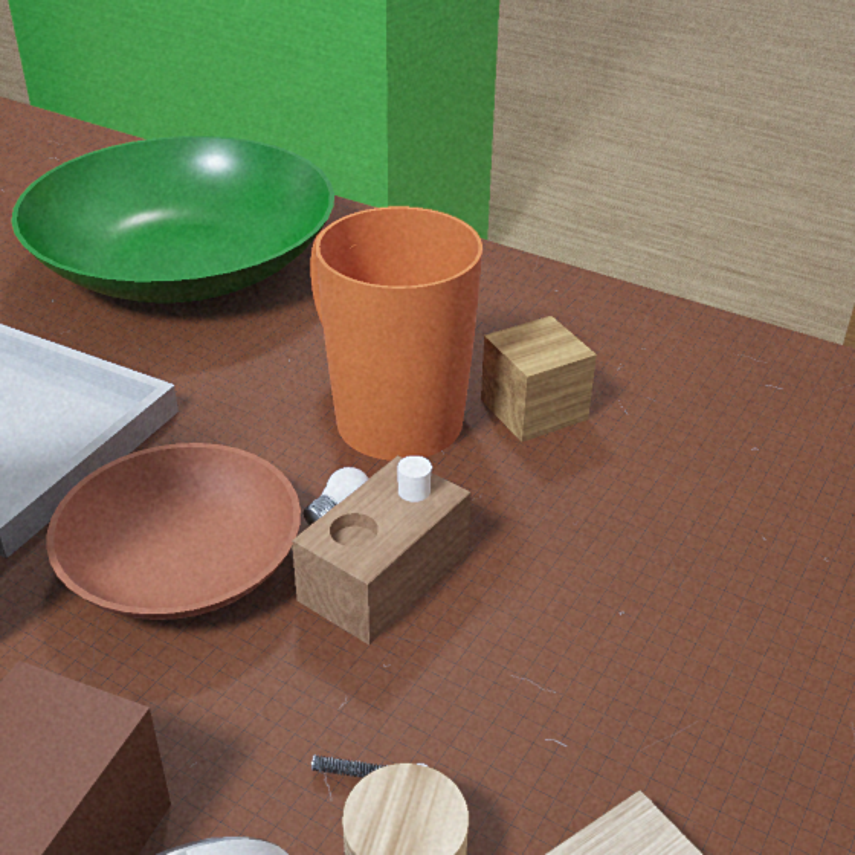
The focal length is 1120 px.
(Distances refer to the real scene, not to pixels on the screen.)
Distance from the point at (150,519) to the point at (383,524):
117 mm
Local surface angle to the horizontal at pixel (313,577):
90 deg
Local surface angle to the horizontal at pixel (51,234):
44 deg
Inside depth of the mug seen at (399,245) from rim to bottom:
98 mm
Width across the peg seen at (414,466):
14 mm
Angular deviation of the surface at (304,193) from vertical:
39 deg
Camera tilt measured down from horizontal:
38 deg
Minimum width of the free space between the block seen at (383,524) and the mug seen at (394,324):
36 mm
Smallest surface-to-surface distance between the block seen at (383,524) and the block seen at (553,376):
80 mm
